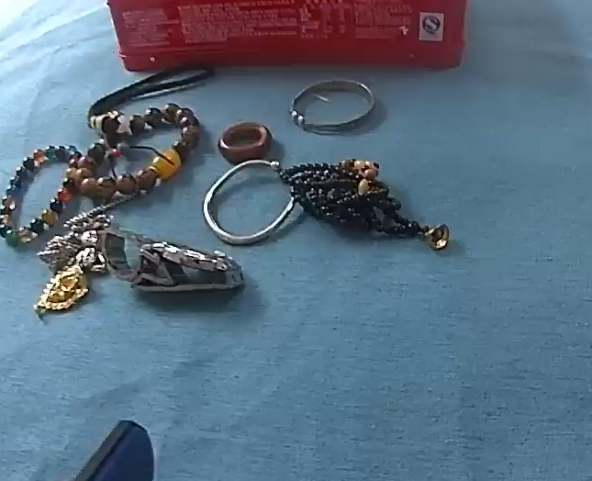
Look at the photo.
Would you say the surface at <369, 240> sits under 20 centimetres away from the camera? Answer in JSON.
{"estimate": false}

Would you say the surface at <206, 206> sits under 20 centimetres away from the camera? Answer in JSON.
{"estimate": false}

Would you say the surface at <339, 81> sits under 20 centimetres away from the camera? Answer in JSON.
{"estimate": false}

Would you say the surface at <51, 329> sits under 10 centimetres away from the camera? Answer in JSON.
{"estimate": false}

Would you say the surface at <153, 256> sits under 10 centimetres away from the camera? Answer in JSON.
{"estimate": false}

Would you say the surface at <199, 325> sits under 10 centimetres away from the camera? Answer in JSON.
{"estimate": false}

